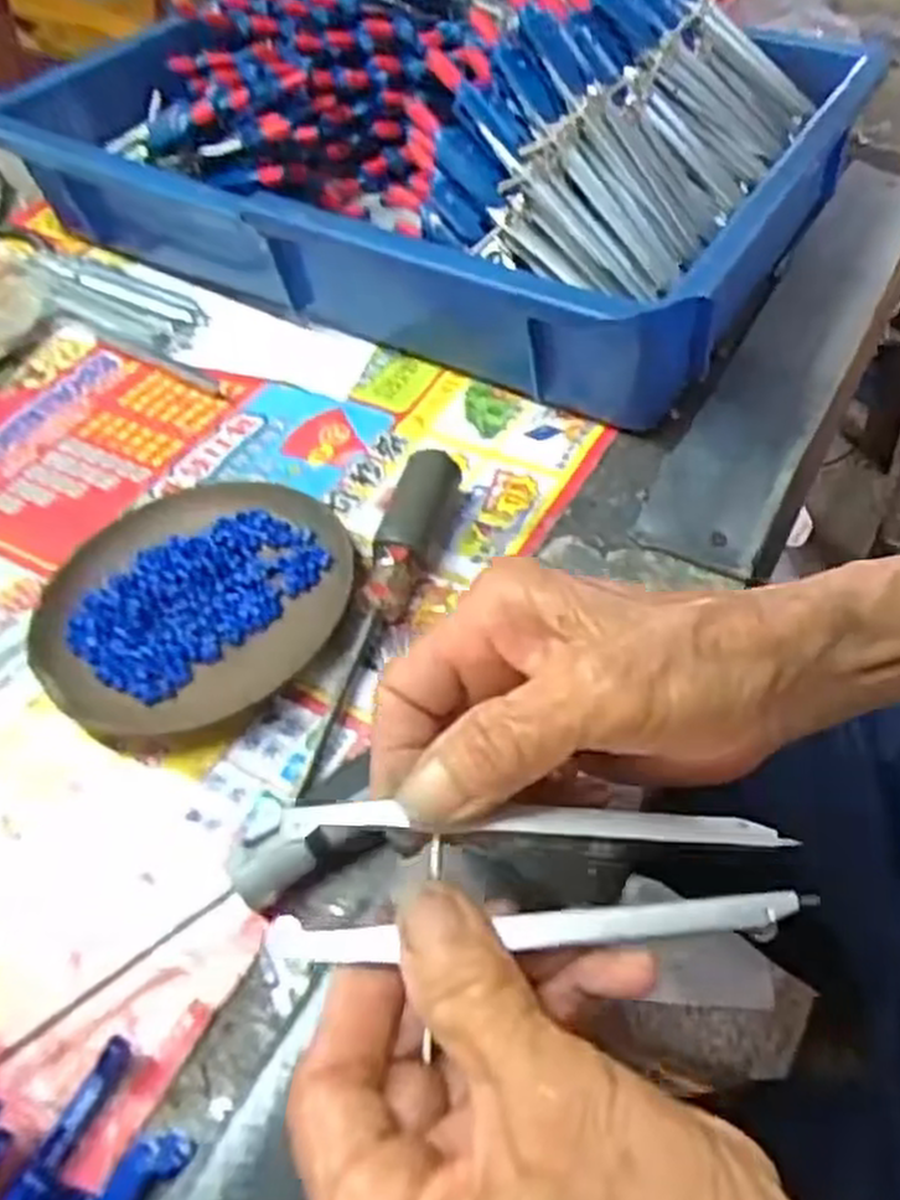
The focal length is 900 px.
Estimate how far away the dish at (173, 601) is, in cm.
34.9
